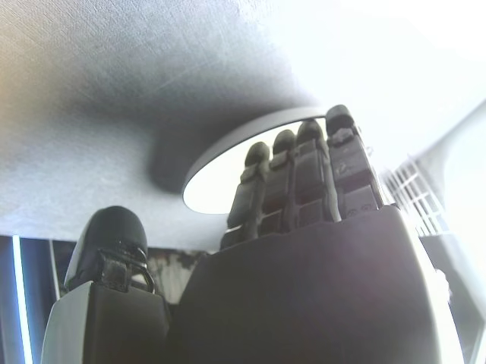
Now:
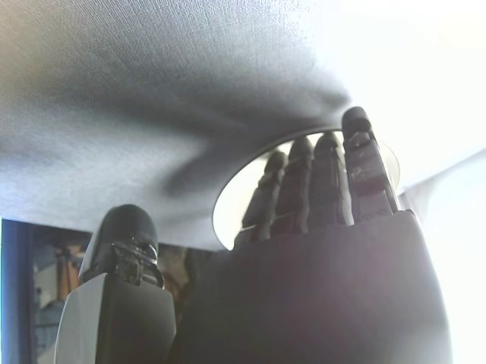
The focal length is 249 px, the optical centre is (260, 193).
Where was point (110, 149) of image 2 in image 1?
[66, 144]
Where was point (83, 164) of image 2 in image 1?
[48, 164]
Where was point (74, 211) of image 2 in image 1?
[64, 220]
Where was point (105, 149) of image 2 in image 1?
[61, 143]
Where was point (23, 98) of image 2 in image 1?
out of view
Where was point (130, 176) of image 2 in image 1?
[102, 173]
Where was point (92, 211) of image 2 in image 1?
[82, 218]
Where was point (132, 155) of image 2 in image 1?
[92, 148]
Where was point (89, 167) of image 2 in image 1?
[56, 167]
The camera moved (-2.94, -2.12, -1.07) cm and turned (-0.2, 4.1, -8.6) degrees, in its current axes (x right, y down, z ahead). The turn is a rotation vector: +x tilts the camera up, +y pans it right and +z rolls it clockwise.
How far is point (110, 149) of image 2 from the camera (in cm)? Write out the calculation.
Same point in image 1: (66, 144)
Lens distortion: small
Without the rotation = (66, 144) rotated by (0.2, -4.1, 8.6) degrees = (46, 108)
Parallax in x = 46 - 110 = -64 px
Pixels from centre = 46 - 260 = -214 px
Depth = (focal length * move right - pixels from centre * move ahead) / parallax = (249 * (-2.94) - (-214) * (-1.07)) / (-64) = (-732.06 - 228.98) / (-64) = -961.04 / (-64) = 15.0 cm
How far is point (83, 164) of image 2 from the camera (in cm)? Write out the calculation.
Same point in image 1: (48, 164)
Lens distortion: small
Without the rotation = (48, 164) rotated by (0.2, -4.1, 8.6) degrees = (23, 126)
Parallax in x = 23 - 83 = -60 px
Pixels from centre = 23 - 260 = -237 px
Depth = (focal length * move right - pixels from centre * move ahead) / parallax = (249 * (-2.94) - (-237) * (-1.07)) / (-60) = (-732.06 - 253.59) / (-60) = -985.65 / (-60) = 16.4 cm
